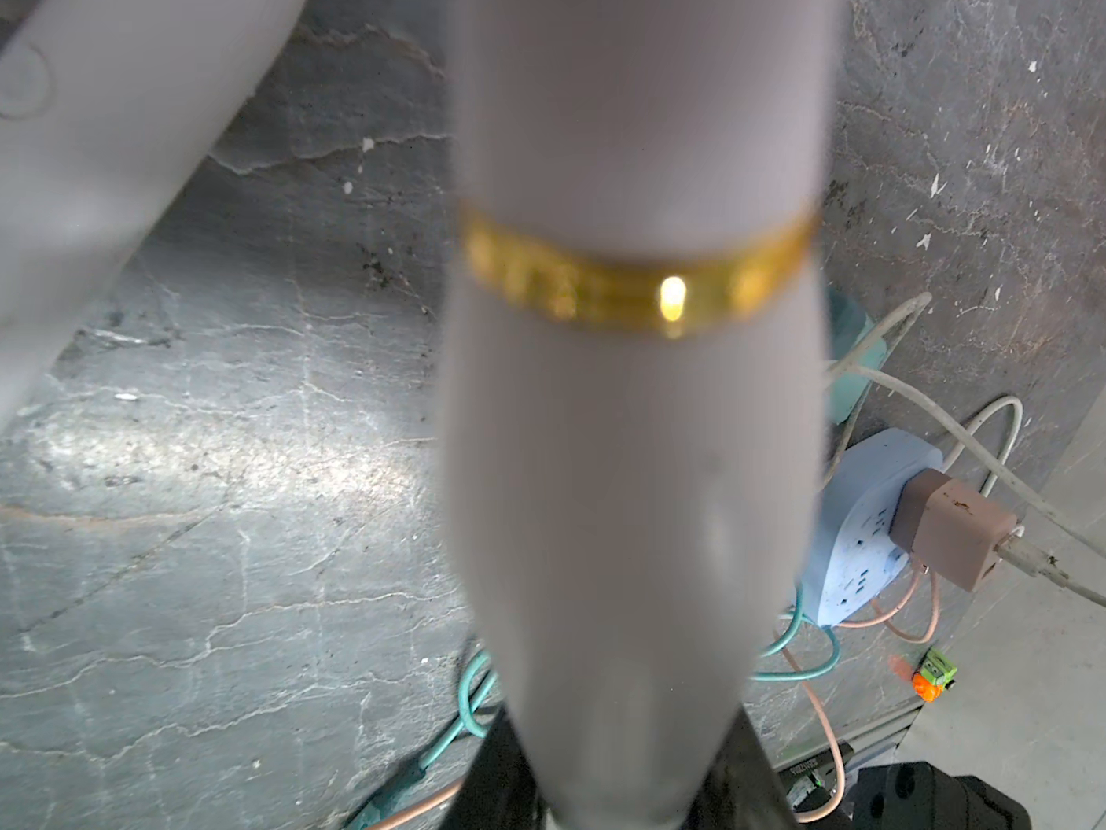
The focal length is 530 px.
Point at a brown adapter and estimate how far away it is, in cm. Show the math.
Pixel: (949, 527)
Edges: (926, 564), (973, 489)
Size in the image = sqrt((973 - 926)^2 + (564 - 489)^2) = 89 px
Real size: about 4.3 cm
Distance from the camera = focal length * real size / size in the image = 530 * 4.3 / 89 = 25.6 cm
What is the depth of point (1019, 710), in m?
0.614
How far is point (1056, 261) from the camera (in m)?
0.359
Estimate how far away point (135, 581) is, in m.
0.124
